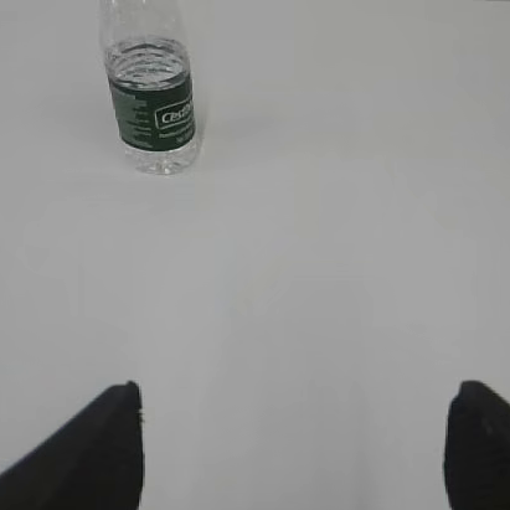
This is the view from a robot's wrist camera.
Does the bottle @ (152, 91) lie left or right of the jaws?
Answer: Left.
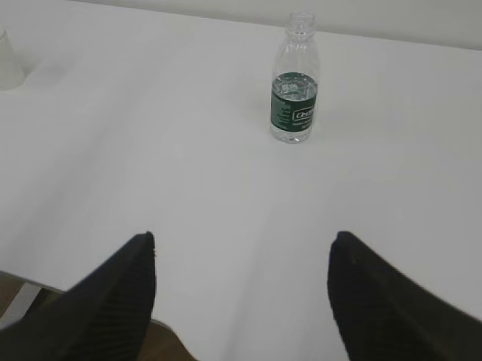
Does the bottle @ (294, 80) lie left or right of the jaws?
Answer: Right.
